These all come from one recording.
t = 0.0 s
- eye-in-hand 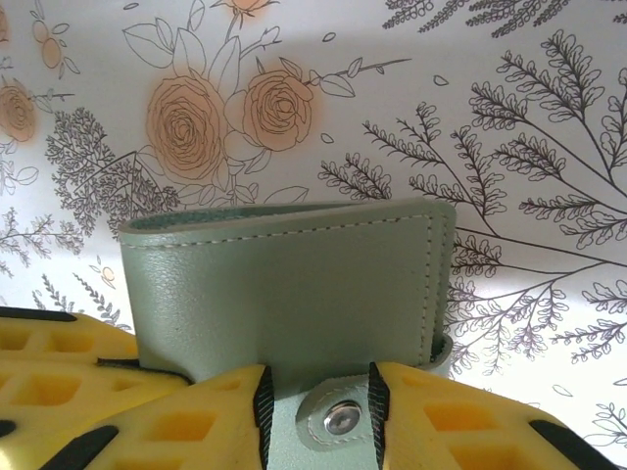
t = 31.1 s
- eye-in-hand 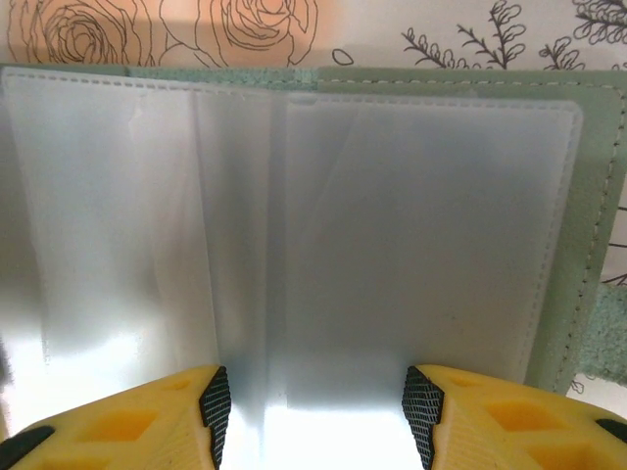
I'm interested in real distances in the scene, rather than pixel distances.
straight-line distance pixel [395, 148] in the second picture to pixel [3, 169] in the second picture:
87 mm
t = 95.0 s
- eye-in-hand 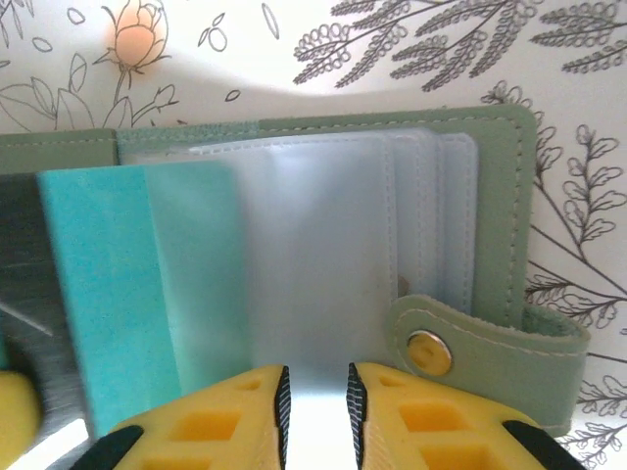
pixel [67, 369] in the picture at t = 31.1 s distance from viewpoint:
98 mm
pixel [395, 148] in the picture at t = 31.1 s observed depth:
72 mm
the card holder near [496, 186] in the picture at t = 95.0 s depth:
78 mm
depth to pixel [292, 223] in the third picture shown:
84 mm
